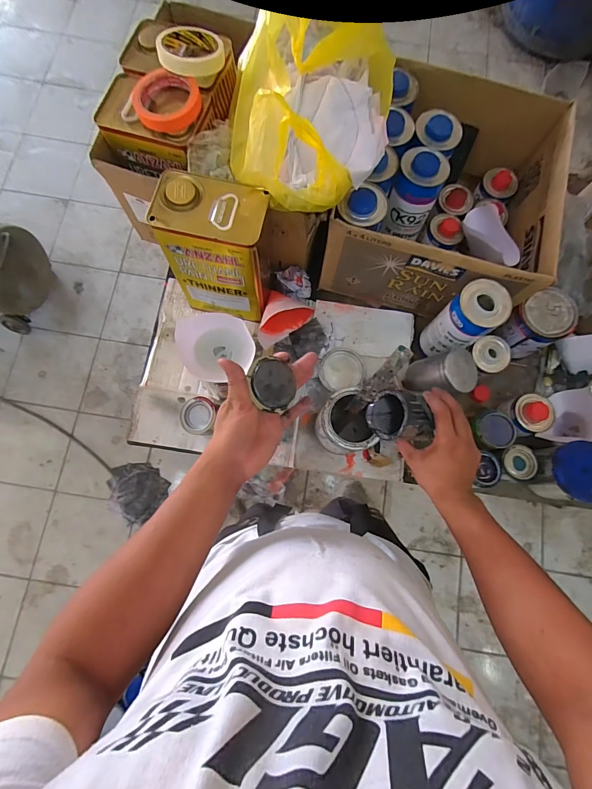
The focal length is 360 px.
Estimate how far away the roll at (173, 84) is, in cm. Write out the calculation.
Edges: (130, 101), (202, 101)
True size ~ 10.9 cm
Size in pixels = 202 - 130 = 72 px
Distance = focal length * true size / size in pixels = 360 * 10.9 / 72 = 54.5 cm
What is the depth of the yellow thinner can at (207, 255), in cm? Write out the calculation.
Edges: (209, 177), (210, 312)
True size ~ 24.1 cm
Size in pixels = sqrt((210 - 209)**2 + (312 - 177)**2) = 135 px
Distance = focal length * true size / size in pixels = 360 * 24.1 / 135 = 64.3 cm
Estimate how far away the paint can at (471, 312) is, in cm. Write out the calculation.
Edges: (426, 356), (499, 283)
True size ~ 18.8 cm
Size in pixels = sqrt((499 - 426)**2 + (356 - 283)**2) = 103 px
Distance = focal length * true size / size in pixels = 360 * 18.8 / 103 = 65.7 cm
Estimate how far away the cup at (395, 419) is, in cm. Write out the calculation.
Edges: (365, 417), (433, 417)
True size ~ 9.8 cm
Size in pixels = 433 - 365 = 68 px
Distance = focal length * true size / size in pixels = 360 * 9.8 / 68 = 51.9 cm
